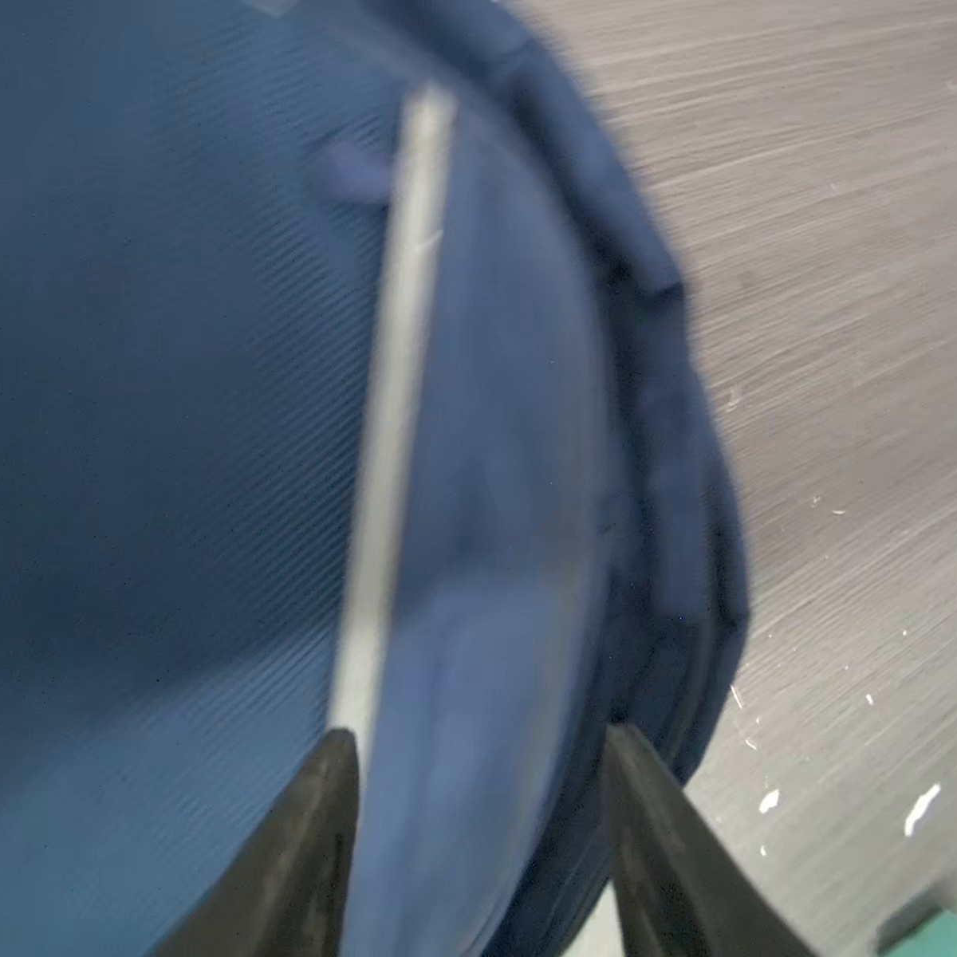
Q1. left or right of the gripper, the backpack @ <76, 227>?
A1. left

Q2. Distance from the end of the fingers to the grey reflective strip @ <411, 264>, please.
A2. 99 mm

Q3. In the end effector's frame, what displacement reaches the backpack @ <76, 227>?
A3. left: 76 mm, up: 79 mm, forward: 49 mm

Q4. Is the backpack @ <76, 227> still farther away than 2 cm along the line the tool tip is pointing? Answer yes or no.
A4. yes

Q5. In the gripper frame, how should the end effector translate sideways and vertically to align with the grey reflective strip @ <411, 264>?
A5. left: 13 mm, up: 71 mm

